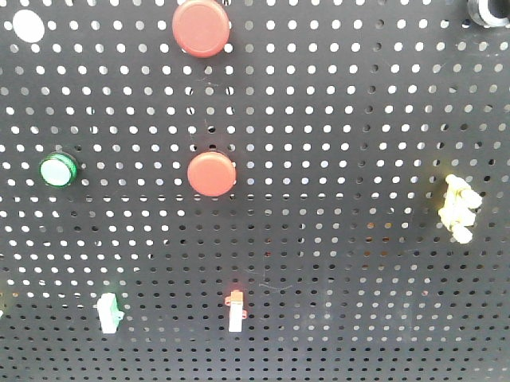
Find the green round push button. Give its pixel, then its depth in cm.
(58, 169), 32.1 cm
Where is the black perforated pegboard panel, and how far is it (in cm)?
(203, 190), 31.9 cm
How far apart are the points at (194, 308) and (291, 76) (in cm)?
25.0
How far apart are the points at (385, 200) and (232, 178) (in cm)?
14.1
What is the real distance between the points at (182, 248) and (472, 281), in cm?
28.8
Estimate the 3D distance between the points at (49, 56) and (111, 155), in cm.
8.6
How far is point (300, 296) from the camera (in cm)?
40.0
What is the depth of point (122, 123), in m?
0.316
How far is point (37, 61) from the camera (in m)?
0.295
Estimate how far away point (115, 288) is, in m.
0.394
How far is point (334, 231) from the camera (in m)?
0.364
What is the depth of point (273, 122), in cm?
31.8
